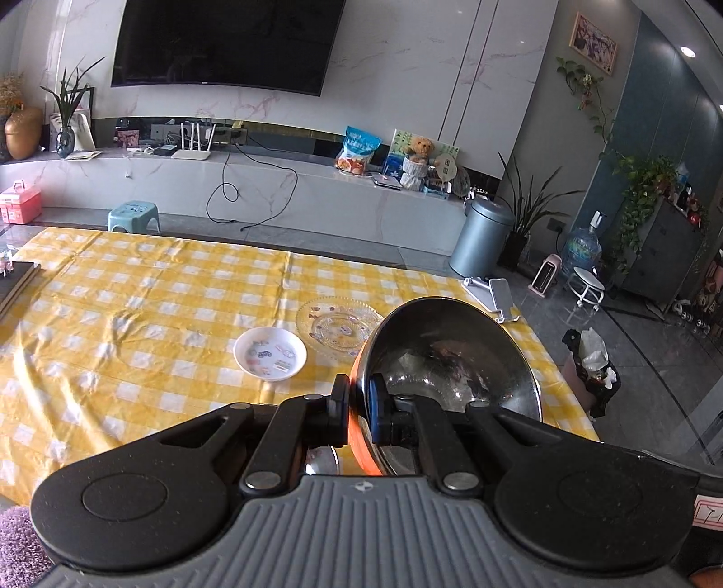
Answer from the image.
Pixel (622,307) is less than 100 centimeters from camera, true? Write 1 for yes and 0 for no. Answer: 0
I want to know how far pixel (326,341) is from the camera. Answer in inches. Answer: 18.8 inches
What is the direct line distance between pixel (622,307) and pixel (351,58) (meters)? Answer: 2.548 meters
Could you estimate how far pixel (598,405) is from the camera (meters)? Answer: 0.847 meters
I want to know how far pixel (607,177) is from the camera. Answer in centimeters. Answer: 181.8 centimeters
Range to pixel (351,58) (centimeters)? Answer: 135.9 centimeters
